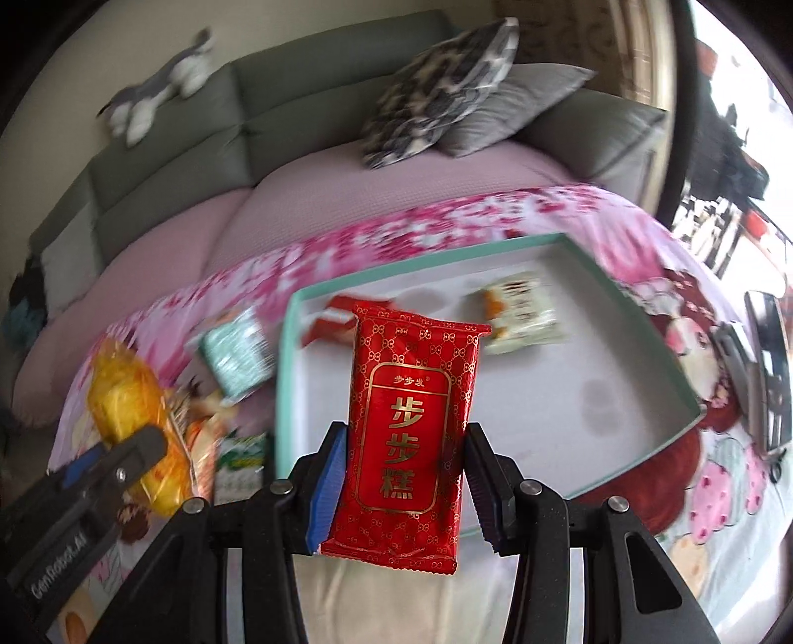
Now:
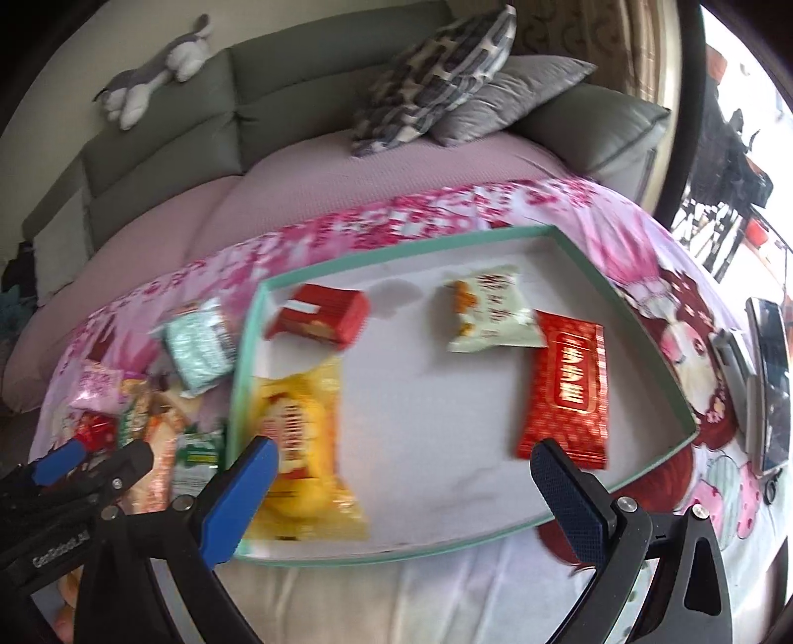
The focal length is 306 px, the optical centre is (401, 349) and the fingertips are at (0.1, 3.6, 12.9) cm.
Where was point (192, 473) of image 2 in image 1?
[237, 476]
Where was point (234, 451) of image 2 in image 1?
[284, 451]
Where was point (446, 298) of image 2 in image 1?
[475, 304]
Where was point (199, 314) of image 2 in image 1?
[236, 325]
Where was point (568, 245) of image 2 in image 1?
[577, 251]
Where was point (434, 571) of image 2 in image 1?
[478, 551]
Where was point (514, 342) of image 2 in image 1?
[541, 342]
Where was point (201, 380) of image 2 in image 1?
[240, 388]
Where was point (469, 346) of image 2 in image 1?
[504, 348]
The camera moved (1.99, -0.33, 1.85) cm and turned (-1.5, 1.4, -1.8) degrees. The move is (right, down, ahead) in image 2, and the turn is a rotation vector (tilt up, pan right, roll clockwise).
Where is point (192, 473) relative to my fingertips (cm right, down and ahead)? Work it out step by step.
In image 1: (237, 476)
Lens distortion: too large to triangulate
Depth by eye ≈ 15.8 cm
Right of the camera ≈ -14.1 cm
Down from the camera ≈ 8.3 cm
From the fingertips = (right, down, depth) − fingertips = (-14.1, 8.3, 15.8) − (0.1, 3.6, 12.9) = (-14.2, 4.7, 2.9) cm
Between the fingers? no
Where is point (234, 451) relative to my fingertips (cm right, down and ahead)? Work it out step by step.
In image 1: (284, 451)
Lens distortion: too large to triangulate
Depth by eye ≈ 16.2 cm
Right of the camera ≈ -10.4 cm
Down from the camera ≈ 6.3 cm
From the fingertips = (right, down, depth) − fingertips = (-10.4, 6.3, 16.2) − (0.1, 3.6, 12.9) = (-10.5, 2.7, 3.3) cm
Between the fingers? no
